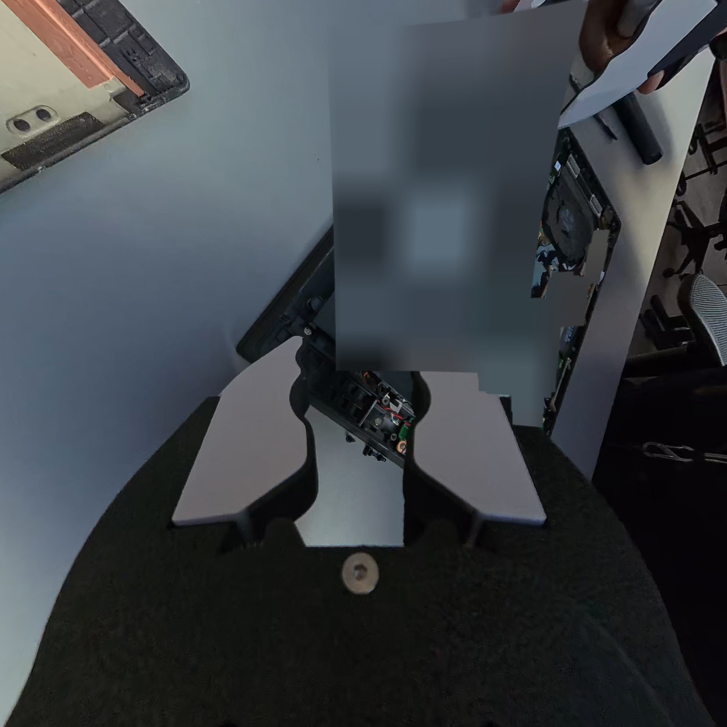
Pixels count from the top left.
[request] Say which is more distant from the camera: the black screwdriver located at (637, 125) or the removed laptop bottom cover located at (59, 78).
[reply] the black screwdriver
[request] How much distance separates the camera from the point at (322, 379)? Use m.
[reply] Somewhere near 0.152 metres.
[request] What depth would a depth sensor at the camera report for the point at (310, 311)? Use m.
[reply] It's about 0.151 metres away.
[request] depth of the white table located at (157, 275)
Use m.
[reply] It's roughly 0.126 metres from the lens.
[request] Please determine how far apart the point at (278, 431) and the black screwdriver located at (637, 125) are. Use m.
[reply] Straight line: 0.513 metres.
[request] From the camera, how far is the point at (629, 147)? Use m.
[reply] About 0.359 metres.
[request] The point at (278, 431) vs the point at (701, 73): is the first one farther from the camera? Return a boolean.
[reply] false
